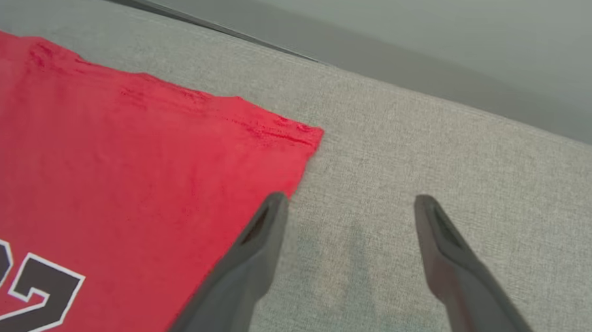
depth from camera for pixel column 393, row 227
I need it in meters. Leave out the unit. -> 0.227
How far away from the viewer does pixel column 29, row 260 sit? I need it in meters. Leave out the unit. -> 0.229
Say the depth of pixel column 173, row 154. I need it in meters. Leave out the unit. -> 0.247
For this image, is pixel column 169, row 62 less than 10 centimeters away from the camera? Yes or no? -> no
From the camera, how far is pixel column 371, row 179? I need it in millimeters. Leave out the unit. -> 239
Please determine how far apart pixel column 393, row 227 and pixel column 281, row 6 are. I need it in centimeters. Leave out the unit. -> 36.5
